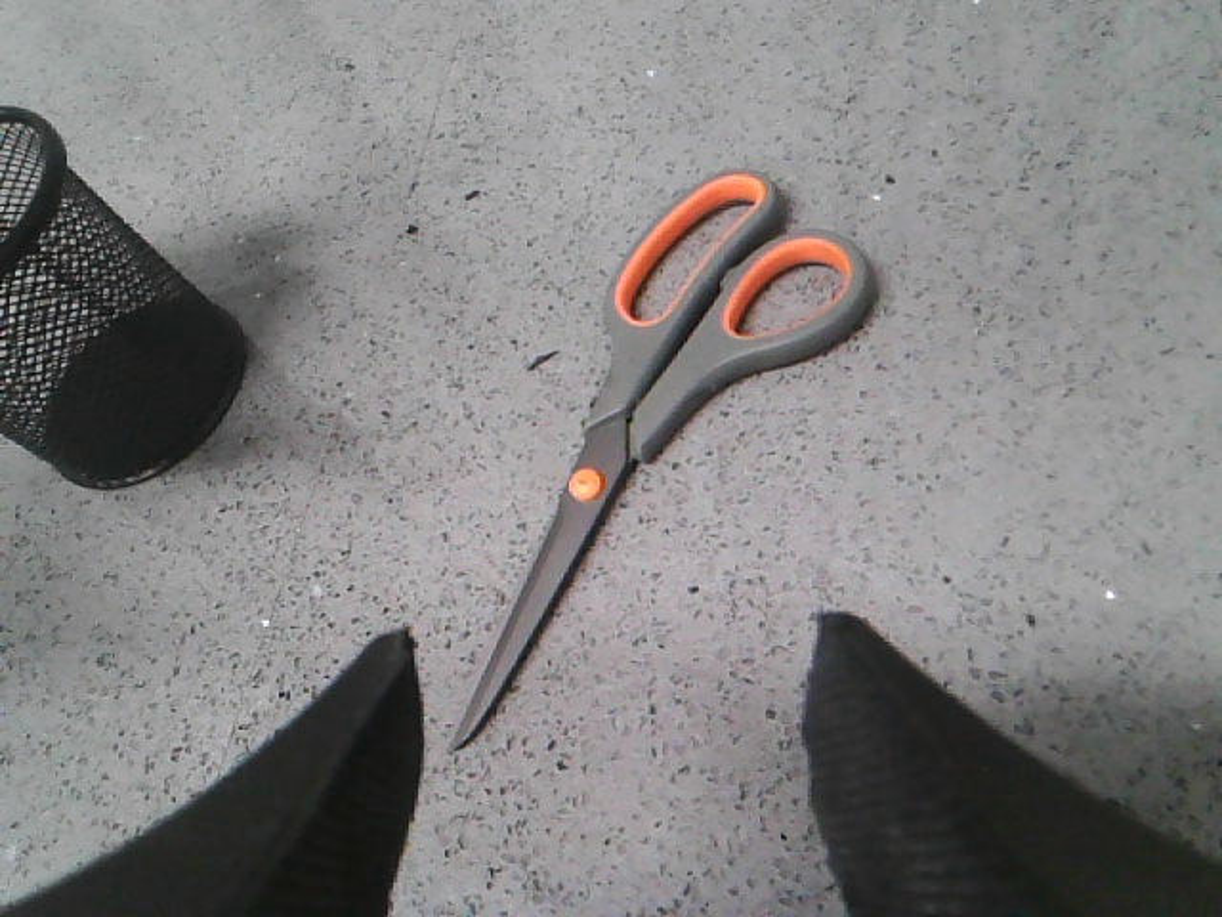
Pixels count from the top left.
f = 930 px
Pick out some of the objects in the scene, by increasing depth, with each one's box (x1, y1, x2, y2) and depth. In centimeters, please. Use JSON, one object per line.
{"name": "gray orange scissors", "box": [451, 172, 874, 749], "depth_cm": 28.9}
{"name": "black mesh pen holder", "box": [0, 107, 246, 489], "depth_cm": 30.6}

